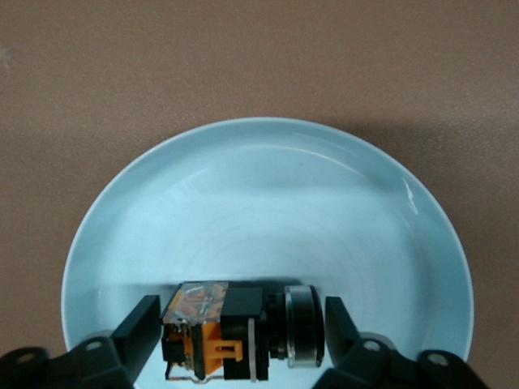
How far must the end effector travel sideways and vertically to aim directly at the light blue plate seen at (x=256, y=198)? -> right 0.008 m and up 0.064 m
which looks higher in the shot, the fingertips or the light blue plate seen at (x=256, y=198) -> the light blue plate seen at (x=256, y=198)
